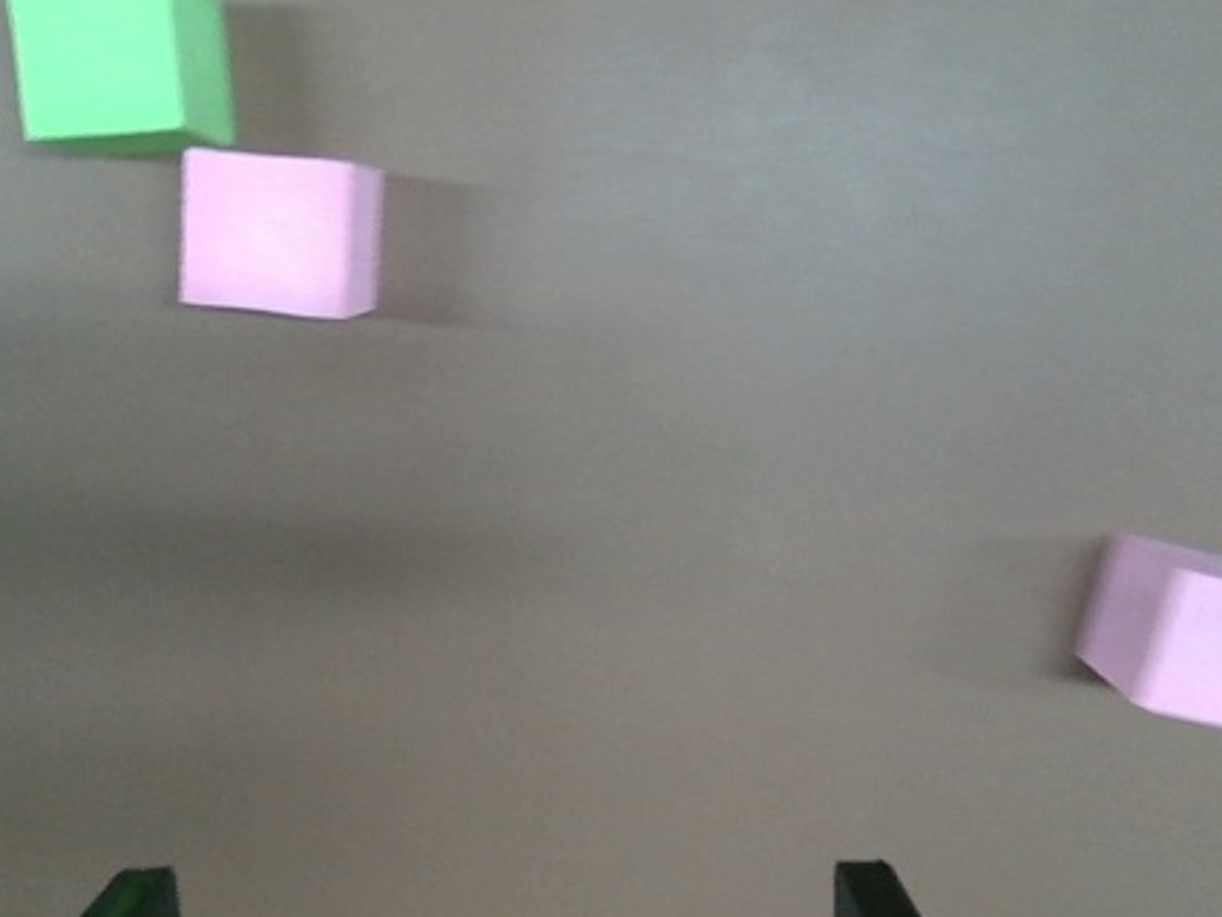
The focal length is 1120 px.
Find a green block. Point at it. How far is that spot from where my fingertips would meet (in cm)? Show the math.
Where the fingertips would meet: at (511, 878), depth ≈ 16.4 cm
Green block: at (122, 44), depth ≈ 41.0 cm
Ahead = object depth − fingertip depth = 41.0 − 16.4 = 24.6 cm
Right of the fingertips ≈ -16.1 cm
Down from the fingertips ≈ -21.9 cm
Total distance = √(ahead² + right² + down²) = √(24.6² + (-16.1)² + (-21.9)²) = 36.7 cm
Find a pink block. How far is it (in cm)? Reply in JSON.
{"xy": [1194, 633], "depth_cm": 45.1}
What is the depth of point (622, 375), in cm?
49.0
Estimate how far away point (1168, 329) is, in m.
0.483
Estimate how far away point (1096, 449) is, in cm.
49.5
